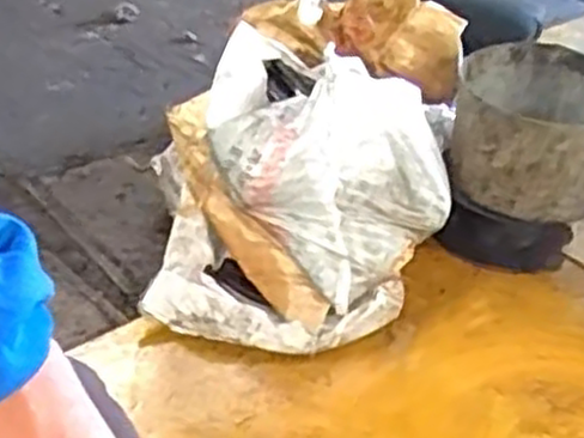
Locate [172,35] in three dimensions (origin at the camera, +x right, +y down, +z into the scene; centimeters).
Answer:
(-27.7, -42.8, 207.1)

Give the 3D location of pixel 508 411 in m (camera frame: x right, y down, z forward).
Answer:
(0.303, 0.270, 1.228)

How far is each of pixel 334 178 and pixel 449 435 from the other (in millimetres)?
402

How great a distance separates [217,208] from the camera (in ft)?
4.412

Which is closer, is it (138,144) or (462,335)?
(462,335)

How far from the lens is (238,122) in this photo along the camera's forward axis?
1.345 m

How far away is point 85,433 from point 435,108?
1.221 m

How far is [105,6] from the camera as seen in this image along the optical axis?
211.8cm

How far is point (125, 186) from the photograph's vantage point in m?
1.588

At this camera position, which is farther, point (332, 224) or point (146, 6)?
point (146, 6)

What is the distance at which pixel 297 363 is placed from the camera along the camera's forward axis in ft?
4.132

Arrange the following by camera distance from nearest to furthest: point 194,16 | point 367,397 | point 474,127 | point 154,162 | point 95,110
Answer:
point 367,397
point 474,127
point 154,162
point 95,110
point 194,16

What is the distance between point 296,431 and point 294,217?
31.6 centimetres

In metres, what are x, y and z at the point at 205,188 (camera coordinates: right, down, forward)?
(-0.132, -0.046, 1.352)

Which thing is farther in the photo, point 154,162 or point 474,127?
point 154,162

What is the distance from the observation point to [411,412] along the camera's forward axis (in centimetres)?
121.4

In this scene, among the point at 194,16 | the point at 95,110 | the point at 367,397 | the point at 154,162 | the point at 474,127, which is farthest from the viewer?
the point at 194,16

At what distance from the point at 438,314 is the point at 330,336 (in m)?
0.199

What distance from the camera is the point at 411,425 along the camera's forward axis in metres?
1.198

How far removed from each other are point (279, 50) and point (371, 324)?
1.503 ft

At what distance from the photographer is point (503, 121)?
1321 mm

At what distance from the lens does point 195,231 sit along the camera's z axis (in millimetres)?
1319

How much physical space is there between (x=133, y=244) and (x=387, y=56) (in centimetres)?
55.2
